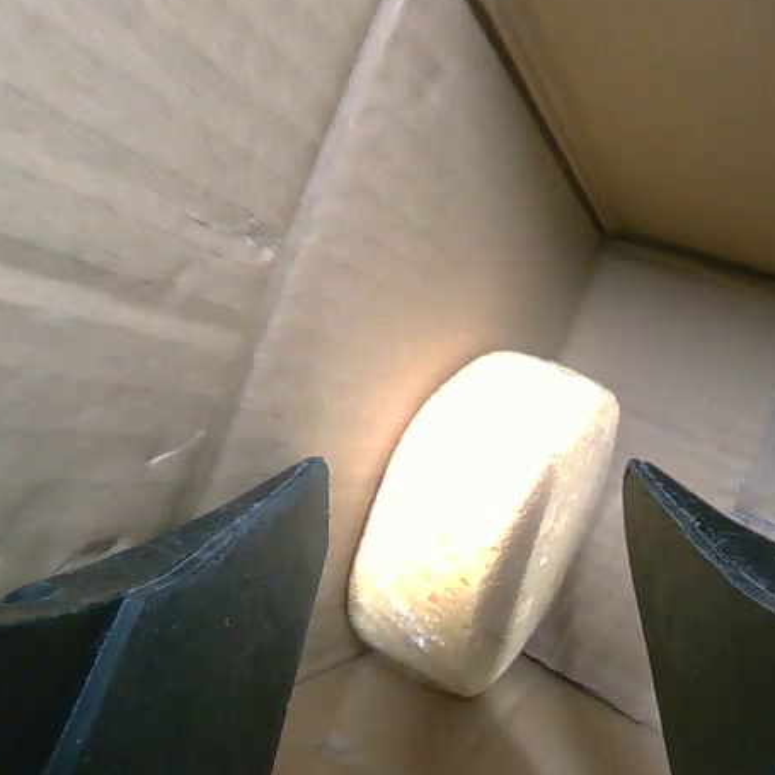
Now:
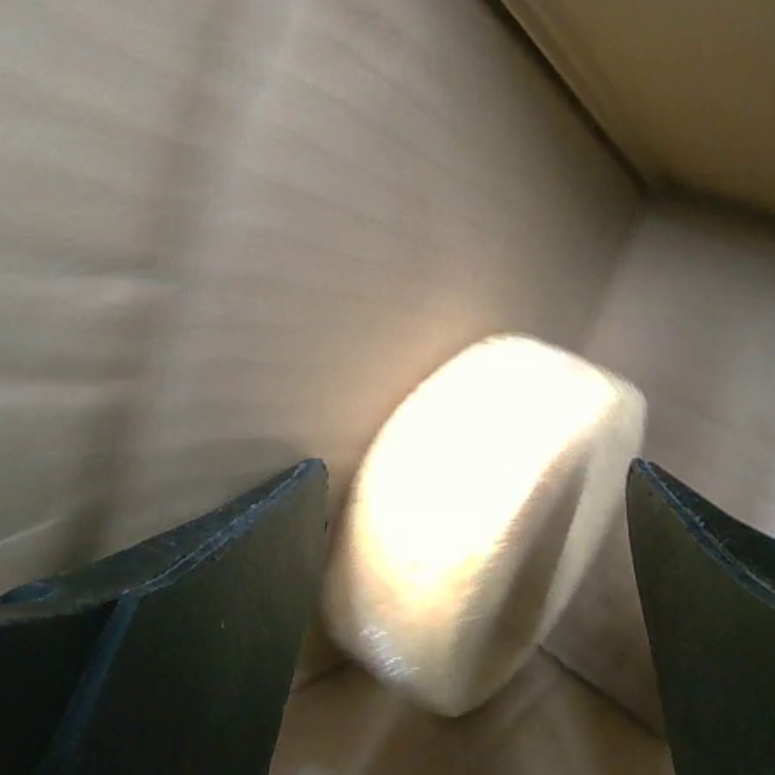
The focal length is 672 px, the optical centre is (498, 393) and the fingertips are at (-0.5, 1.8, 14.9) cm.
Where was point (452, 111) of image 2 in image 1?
[481, 149]
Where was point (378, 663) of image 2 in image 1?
[398, 649]
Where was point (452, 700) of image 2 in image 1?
[465, 682]
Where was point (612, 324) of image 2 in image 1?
[579, 350]
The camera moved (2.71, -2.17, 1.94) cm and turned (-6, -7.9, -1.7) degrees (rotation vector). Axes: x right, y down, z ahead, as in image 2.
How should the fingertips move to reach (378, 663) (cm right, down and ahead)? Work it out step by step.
In image 1: (398, 649)
Lens distortion: small
With the camera's turn undone = (398, 649) rotated by (6, 7.9, 1.7) degrees = (487, 567)
Parallax in x = 487 - 378 = 109 px
Pixels from centre = 487 - 498 = -11 px
Depth = (focal length · move right - pixels from centre · move ahead) / parallax = (672 · 2.71 - (-11) · 1.94) / 109 = (1821.12 - (-21.34)) / 109 = 1842.46 / 109 = 16.9 cm
Right of the camera = (x - centre x) · depth / focal length = (378 - 498) · 16.9 / 672 = -3.0 cm
Down from the camera = (y - centre y) · depth / focal length = (663 - 393) · 16.9 / 672 = 6.8 cm
From the fingertips = (right, down, depth) - fingertips = (-3.0, 6.8, 16.9) - (-0.5, 1.8, 14.9) = (-2.5, 5.0, 2.0) cm
Between the fingers? no
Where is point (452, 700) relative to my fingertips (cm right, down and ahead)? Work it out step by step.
In image 1: (465, 682)
Lens distortion: small
With the camera's turn undone = (465, 682) rotated by (6, 7.9, 1.7) degrees = (550, 603)
Parallax in x = 550 - 452 = 98 px
Pixels from centre = 550 - 498 = 52 px
Depth = (focal length · move right - pixels from centre · move ahead) / parallax = (672 · 2.71 - 52 · 1.94) / 98 = (1821.12 - 100.88) / 98 = 1720.24 / 98 = 17.6 cm
Right of the camera = (x - centre x) · depth / focal length = (452 - 498) · 17.6 / 672 = -1.2 cm
Down from the camera = (y - centre y) · depth / focal length = (700 - 393) · 17.6 / 672 = 8.0 cm
From the fingertips = (right, down, depth) - fingertips = (-1.2, 8.0, 17.6) - (-0.5, 1.8, 14.9) = (-0.7, 6.2, 2.7) cm
Between the fingers? no
